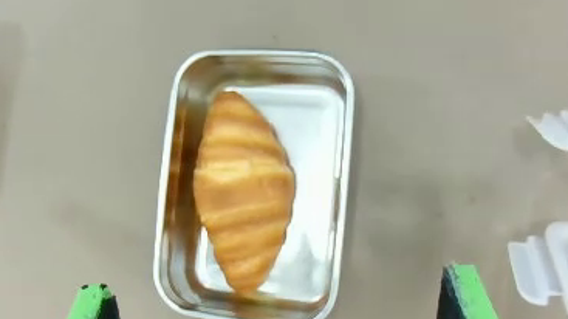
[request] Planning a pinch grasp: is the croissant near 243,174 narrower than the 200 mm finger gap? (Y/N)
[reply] Y
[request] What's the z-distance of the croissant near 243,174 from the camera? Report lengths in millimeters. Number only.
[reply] 379
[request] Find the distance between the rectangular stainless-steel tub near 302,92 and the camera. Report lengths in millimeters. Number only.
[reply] 426
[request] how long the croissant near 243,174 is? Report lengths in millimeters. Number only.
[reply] 141
